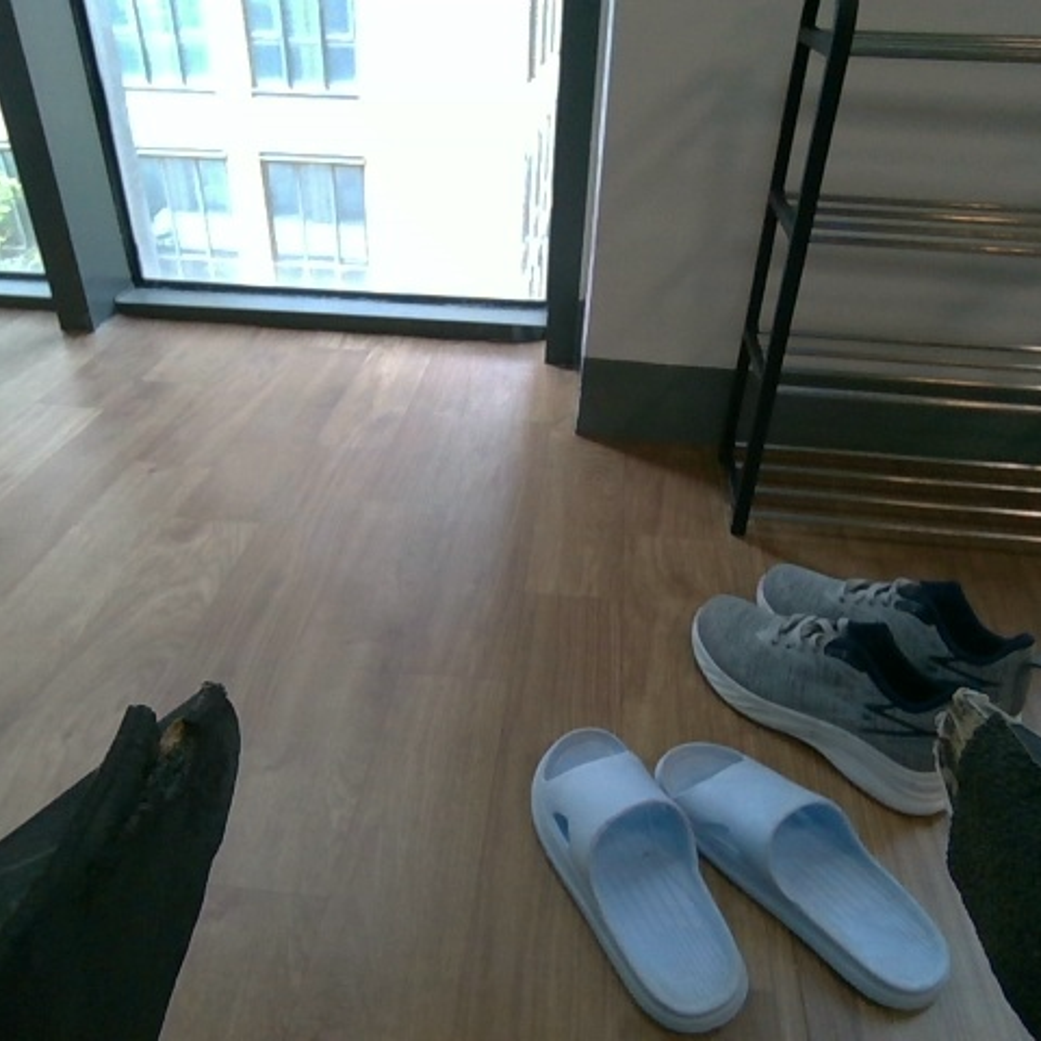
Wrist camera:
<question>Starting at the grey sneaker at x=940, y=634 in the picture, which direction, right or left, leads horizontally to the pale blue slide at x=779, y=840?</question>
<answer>Left</answer>
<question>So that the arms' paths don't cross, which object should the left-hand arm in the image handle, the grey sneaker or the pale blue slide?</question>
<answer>The pale blue slide</answer>
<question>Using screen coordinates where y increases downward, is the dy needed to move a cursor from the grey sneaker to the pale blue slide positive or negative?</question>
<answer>Positive</answer>
